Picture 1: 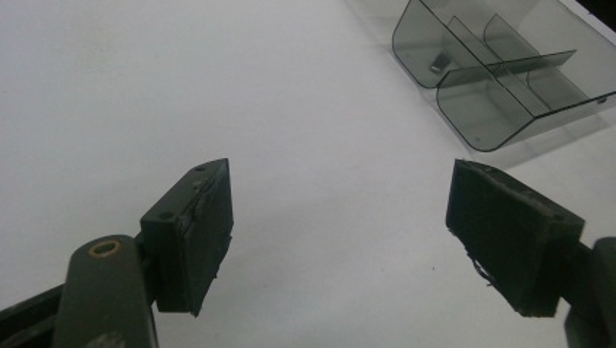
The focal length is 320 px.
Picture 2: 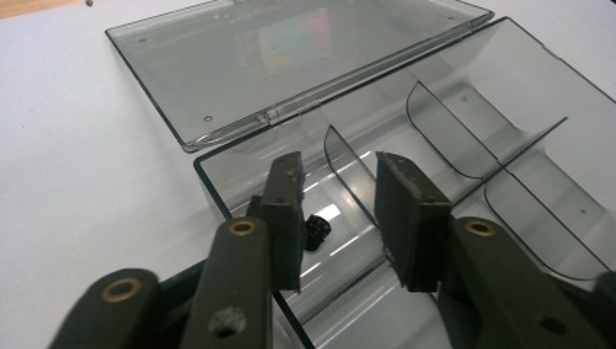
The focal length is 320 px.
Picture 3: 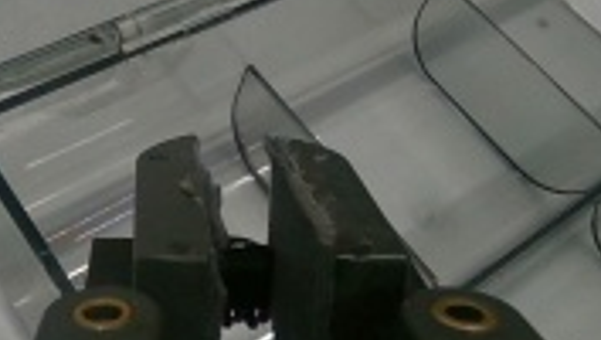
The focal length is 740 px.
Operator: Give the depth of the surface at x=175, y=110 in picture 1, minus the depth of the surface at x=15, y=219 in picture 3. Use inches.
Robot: 3.1
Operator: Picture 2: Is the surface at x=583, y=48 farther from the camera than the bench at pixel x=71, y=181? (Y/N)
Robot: Y
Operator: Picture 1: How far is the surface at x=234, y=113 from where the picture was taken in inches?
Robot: 7.3
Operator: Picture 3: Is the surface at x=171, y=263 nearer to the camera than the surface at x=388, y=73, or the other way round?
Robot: surface at x=171, y=263
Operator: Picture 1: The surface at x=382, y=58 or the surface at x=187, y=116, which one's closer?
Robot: surface at x=187, y=116
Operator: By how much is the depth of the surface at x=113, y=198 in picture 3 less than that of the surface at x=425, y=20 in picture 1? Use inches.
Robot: 2.7
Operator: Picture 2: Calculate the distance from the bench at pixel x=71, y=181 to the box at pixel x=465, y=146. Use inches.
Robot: 7.4
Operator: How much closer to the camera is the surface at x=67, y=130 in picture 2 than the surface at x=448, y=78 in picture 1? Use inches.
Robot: 2.6
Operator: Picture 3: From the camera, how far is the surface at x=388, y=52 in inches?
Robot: 7.7
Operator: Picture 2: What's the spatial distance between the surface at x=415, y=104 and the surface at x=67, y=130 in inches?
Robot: 7.0
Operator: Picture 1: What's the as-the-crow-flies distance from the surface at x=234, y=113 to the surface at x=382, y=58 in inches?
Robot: 5.3
